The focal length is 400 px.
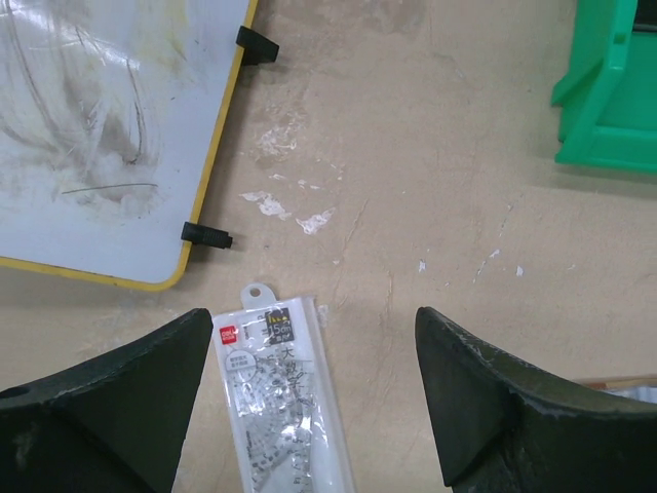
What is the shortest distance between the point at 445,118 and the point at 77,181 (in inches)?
10.24

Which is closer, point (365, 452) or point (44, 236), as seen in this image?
point (44, 236)

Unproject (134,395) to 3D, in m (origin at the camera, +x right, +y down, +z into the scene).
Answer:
(-0.045, 0.033, 0.090)

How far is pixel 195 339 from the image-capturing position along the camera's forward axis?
13.0 centimetres

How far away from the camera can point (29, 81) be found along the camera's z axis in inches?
9.28

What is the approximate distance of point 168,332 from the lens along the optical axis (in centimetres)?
11.4

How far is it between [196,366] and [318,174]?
0.206 meters

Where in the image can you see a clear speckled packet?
(276,401)

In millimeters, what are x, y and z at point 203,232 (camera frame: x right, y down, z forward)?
(-90, -12, 278)

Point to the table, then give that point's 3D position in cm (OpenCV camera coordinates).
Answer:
[430,205], at (7.3, -3.3, 30.1)

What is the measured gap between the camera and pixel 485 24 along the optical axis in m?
0.307

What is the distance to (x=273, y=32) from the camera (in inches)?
12.65

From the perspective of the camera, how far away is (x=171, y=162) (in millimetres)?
278

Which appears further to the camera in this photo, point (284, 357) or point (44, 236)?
point (284, 357)

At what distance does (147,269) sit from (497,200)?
0.842ft

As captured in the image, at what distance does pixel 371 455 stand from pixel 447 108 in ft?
0.876

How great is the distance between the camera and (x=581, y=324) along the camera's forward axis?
286mm

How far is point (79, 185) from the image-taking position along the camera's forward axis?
25.2 cm

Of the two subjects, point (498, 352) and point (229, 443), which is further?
point (229, 443)
